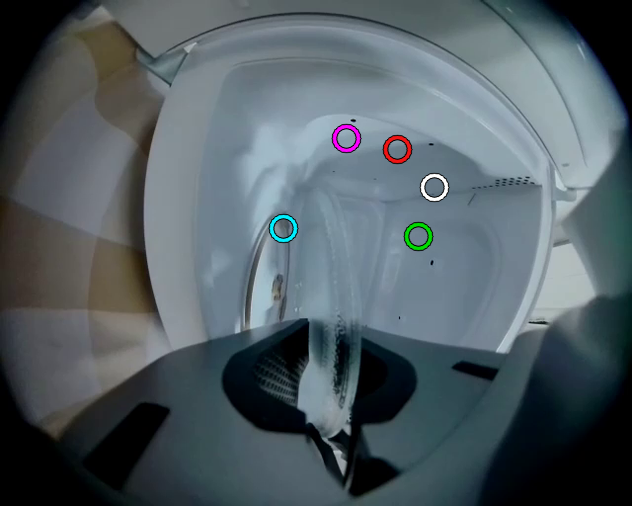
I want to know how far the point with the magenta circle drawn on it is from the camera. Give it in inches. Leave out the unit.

4.1

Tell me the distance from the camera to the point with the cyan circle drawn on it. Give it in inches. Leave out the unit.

7.1

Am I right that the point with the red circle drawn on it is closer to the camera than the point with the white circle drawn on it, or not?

Yes

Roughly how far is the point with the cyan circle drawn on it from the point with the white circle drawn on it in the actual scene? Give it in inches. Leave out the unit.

7.1

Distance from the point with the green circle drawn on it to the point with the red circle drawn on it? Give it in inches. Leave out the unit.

5.3

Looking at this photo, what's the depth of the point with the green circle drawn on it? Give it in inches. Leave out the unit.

7.5

